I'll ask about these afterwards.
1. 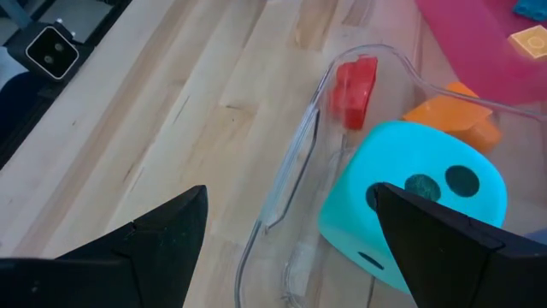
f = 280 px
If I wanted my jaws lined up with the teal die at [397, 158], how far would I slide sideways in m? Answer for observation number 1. 0.059 meters right
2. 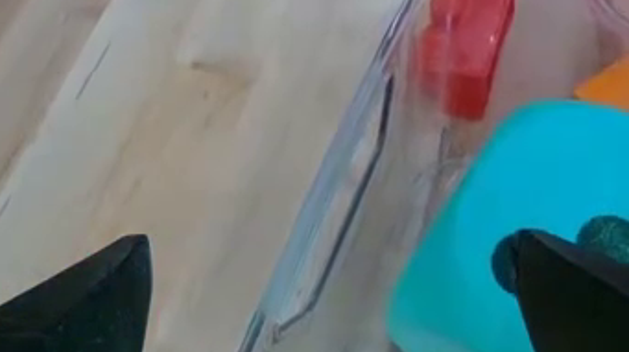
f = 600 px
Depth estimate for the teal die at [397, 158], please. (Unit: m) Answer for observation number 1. ~0.154 meters
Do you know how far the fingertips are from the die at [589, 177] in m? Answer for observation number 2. ~0.080 meters
